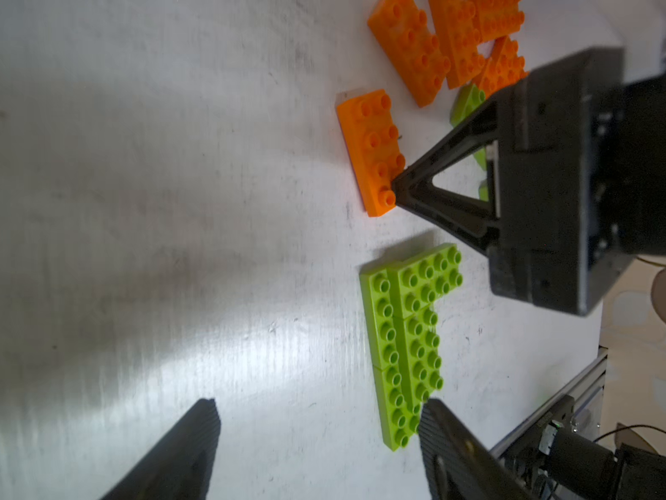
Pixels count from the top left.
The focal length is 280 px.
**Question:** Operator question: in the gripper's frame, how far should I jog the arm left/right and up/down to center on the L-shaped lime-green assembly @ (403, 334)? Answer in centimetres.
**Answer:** right: 6, down: 4

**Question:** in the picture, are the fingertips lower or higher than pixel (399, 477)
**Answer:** higher

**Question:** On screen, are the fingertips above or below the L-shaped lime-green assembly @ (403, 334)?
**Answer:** below

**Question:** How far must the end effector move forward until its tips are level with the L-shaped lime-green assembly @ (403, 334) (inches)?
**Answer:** 3

